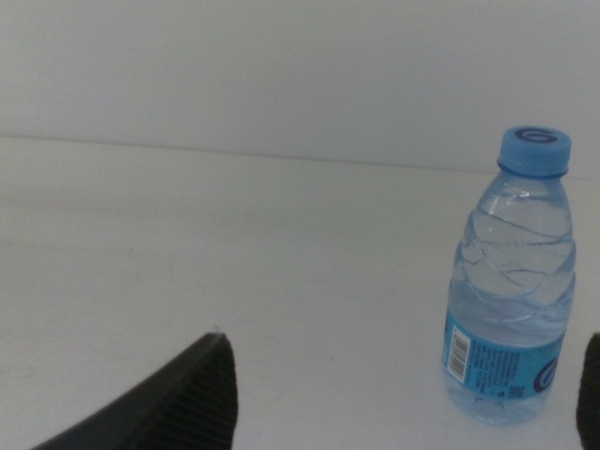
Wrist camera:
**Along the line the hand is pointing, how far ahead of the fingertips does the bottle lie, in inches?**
5.5 inches.

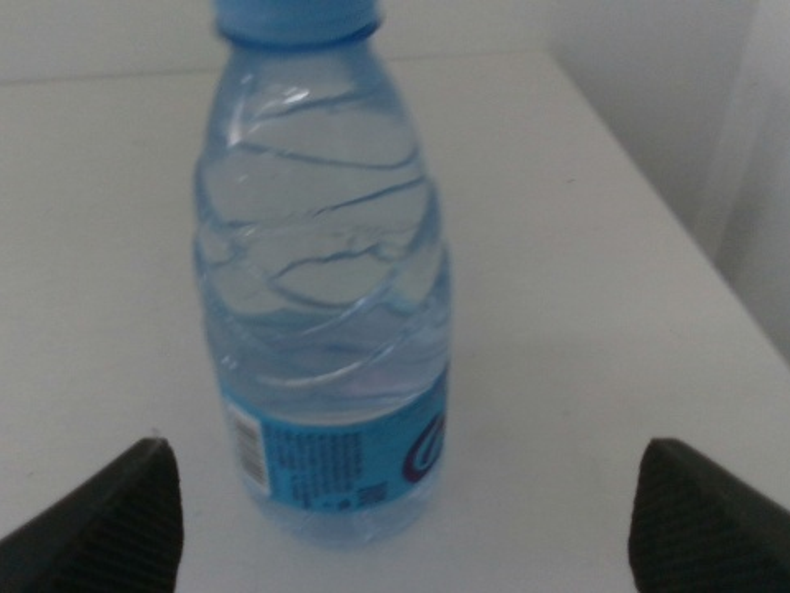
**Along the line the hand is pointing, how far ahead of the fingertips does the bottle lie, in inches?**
2.1 inches.

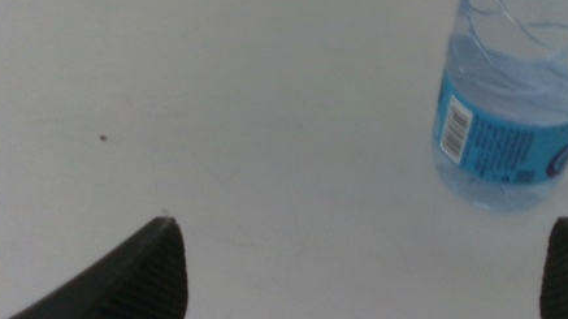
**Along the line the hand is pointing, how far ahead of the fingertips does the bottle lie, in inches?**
4.2 inches.

